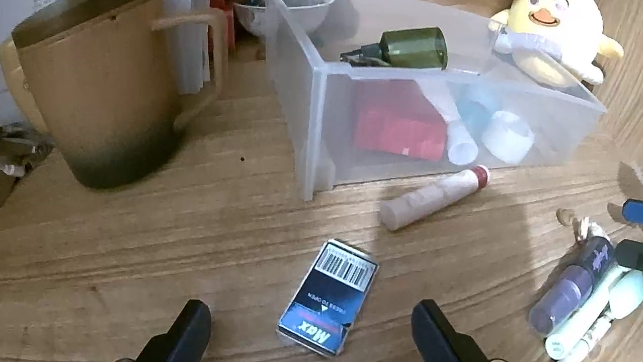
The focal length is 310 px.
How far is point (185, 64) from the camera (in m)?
0.194
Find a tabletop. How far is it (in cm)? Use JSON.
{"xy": [222, 229], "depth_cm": 15.2}
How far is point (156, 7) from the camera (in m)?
0.109
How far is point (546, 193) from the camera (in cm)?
19.0
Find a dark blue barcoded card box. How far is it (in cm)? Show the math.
Pixel: (326, 297)
Endpoints: (300, 283), (359, 311)
Size in pixels = √((359 − 300)² + (311 − 283)²) = 65 px
Actual size ≈ 2.8 cm
Distance from the camera = focal length × actual size ÷ size in pixels = 310 × 2.8 ÷ 65 = 13.4 cm
